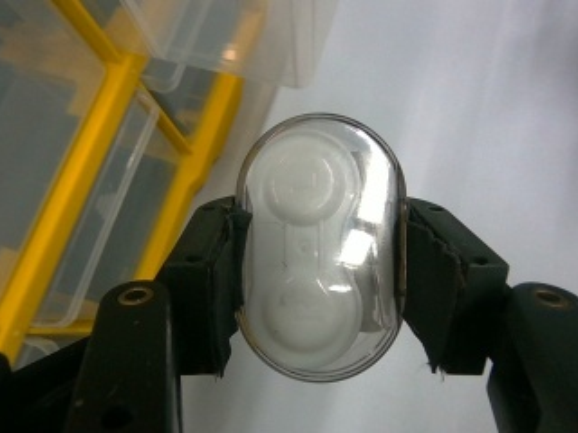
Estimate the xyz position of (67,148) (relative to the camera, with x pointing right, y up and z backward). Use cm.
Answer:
(-9.2, 2.8, -16.1)

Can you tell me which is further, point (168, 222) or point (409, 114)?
point (409, 114)

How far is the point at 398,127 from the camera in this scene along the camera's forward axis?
28.3 cm

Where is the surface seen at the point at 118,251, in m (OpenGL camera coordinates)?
(-0.095, -0.020, -0.215)

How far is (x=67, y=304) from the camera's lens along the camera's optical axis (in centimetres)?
16.7

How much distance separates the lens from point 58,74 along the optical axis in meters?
0.150

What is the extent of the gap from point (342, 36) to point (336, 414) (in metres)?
0.270

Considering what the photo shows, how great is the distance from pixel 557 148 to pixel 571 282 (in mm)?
91

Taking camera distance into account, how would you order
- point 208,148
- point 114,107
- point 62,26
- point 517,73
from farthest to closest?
point 517,73 → point 208,148 → point 114,107 → point 62,26

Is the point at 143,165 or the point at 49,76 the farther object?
the point at 143,165

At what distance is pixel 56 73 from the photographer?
14.8 centimetres

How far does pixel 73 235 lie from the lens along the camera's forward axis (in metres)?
0.165

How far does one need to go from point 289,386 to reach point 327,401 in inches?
0.96

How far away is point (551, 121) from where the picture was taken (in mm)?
275

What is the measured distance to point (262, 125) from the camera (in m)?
0.291

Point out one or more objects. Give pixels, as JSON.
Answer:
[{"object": "clear oval case", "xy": [320, 246]}]

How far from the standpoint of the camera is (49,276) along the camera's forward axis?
15.7cm
